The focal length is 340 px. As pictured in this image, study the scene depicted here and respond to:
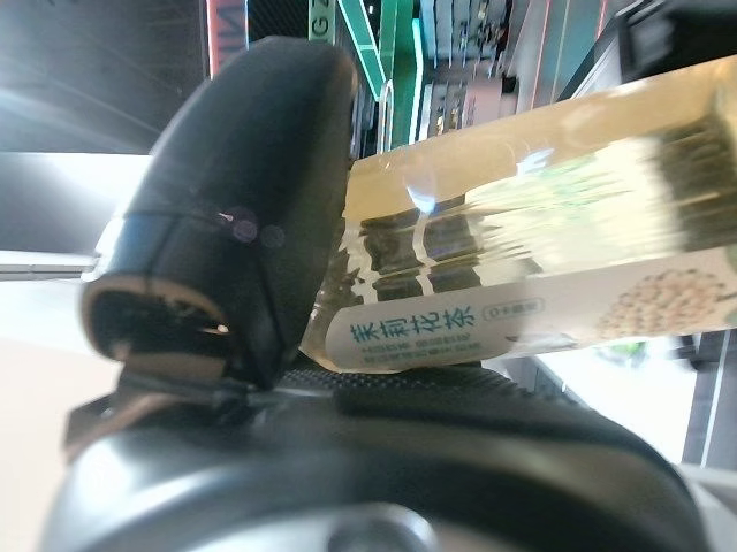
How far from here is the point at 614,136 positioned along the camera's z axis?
8.5 centimetres

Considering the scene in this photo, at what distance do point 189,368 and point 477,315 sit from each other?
2.40 inches

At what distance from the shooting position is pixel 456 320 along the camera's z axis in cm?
8.0

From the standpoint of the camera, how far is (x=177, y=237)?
0.052 meters

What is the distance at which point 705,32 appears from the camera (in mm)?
147

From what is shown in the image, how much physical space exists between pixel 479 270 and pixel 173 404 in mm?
70

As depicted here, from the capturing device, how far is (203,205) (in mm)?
54

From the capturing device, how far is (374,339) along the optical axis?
8.1 cm

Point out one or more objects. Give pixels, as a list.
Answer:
- bottle [553, 230]

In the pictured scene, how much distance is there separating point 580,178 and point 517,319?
1.52 inches

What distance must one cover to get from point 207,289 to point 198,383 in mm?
16

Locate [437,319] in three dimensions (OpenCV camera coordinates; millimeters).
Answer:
(22, 10, 80)

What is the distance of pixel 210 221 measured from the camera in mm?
54

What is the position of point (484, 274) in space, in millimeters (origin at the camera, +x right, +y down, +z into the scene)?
(35, 0, 84)

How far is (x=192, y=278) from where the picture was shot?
5.1cm
